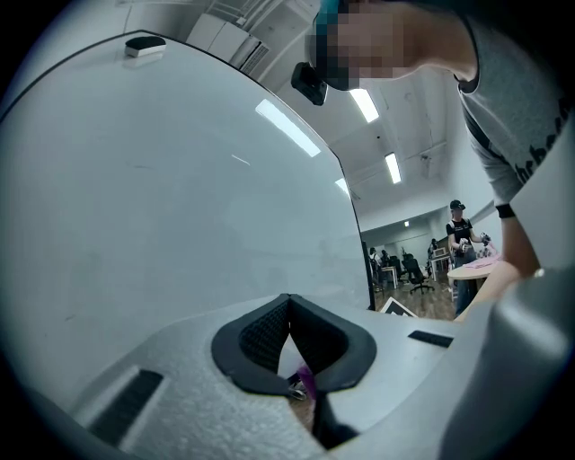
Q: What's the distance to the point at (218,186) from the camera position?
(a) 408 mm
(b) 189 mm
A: (b) 189 mm
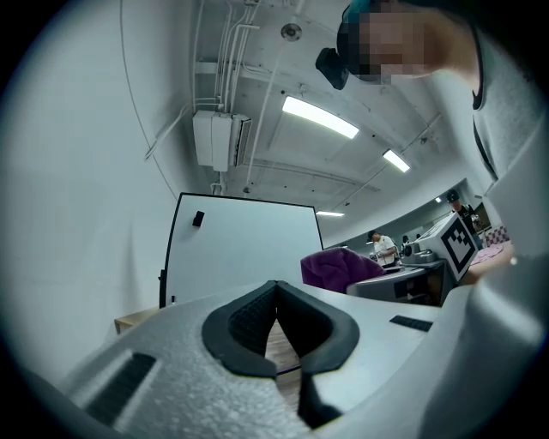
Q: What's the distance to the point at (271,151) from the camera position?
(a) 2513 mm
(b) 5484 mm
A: (a) 2513 mm
